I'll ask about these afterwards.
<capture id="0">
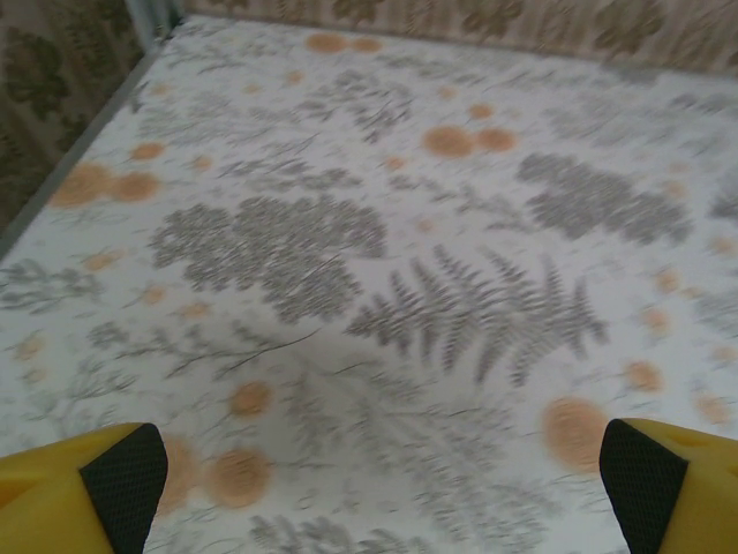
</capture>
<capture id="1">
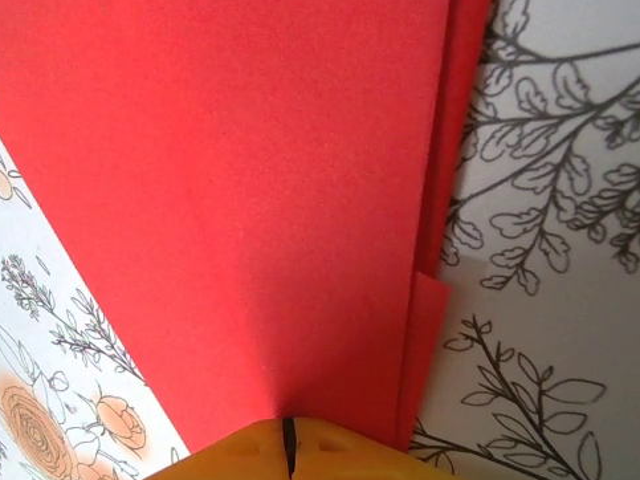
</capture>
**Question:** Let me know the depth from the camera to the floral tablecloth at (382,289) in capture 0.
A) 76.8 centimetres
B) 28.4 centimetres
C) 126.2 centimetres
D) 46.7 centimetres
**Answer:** B

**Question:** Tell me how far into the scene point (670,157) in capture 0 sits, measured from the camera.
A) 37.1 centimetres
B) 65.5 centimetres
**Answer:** A

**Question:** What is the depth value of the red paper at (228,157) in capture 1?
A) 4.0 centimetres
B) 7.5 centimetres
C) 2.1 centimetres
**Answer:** B

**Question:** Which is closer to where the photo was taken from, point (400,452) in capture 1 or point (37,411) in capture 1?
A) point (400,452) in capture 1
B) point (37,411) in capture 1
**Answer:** A

